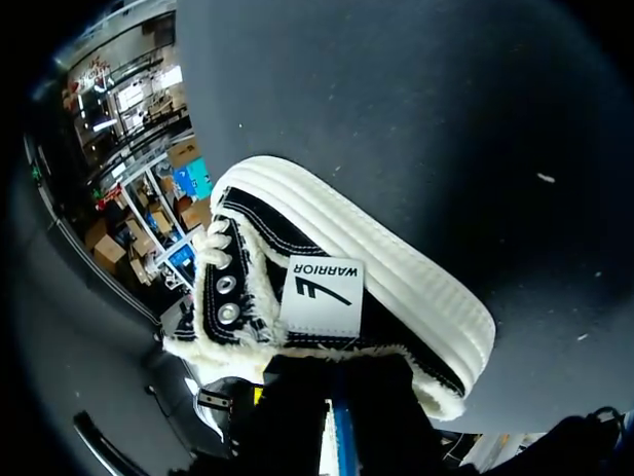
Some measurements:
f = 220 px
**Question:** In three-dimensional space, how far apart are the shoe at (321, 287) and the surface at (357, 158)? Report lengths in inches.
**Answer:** About 2.5 in.

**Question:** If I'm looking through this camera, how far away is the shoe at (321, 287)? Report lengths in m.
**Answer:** About 0.094 m.

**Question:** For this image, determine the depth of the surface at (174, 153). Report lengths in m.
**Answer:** About 1.224 m.

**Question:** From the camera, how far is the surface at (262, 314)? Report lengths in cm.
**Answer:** About 9.3 cm.

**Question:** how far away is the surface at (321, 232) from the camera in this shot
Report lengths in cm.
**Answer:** About 11.1 cm.

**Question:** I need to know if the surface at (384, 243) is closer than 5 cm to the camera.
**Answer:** No.

